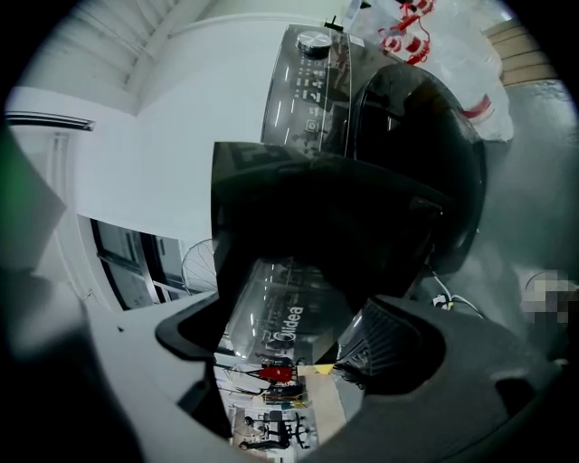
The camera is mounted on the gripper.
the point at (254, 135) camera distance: 0.87 meters
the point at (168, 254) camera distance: 1.55 meters
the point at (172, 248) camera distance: 1.52 meters
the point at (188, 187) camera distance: 0.94 meters
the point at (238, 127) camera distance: 0.84 meters
